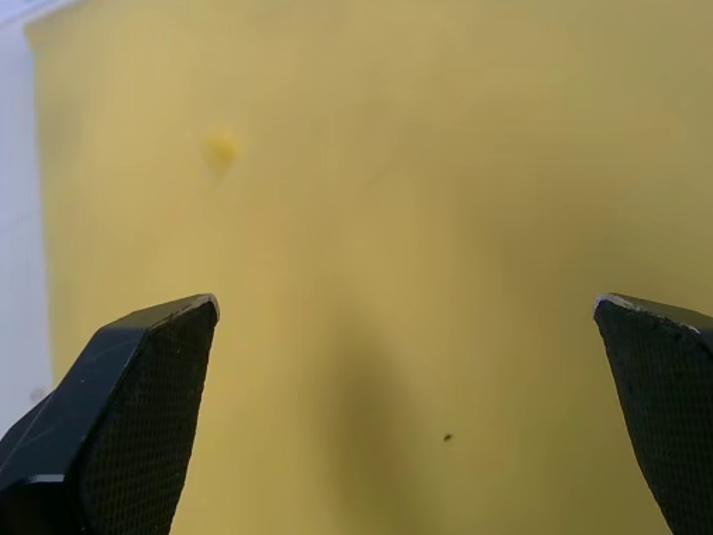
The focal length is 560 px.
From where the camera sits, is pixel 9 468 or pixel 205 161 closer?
pixel 9 468

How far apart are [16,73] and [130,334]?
290mm

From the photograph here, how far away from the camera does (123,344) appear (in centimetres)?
7.0

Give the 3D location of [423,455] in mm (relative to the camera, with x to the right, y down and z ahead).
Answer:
(15, 42, 123)

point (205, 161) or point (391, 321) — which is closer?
point (391, 321)

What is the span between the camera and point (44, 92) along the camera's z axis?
266mm

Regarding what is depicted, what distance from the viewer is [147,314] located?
3.23 inches

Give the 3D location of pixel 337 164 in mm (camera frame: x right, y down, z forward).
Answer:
(-6, -35, 186)

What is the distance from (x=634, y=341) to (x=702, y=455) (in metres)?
0.021

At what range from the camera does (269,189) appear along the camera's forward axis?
0.188 m

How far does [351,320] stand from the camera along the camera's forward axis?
147mm

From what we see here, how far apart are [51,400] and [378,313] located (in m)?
0.094

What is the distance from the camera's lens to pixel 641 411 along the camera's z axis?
85 millimetres

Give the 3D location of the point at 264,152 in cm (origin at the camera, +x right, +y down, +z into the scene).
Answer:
(-3.3, -4.2, 19.9)

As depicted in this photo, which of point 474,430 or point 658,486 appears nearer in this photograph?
point 658,486

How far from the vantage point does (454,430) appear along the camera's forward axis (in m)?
0.125

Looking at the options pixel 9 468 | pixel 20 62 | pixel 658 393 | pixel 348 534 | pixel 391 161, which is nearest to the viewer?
pixel 9 468

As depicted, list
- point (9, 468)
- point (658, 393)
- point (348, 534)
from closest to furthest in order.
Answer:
point (9, 468)
point (658, 393)
point (348, 534)

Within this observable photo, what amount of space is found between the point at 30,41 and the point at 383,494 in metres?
0.312

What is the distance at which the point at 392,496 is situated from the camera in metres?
0.119

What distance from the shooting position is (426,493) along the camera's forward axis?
0.385 feet
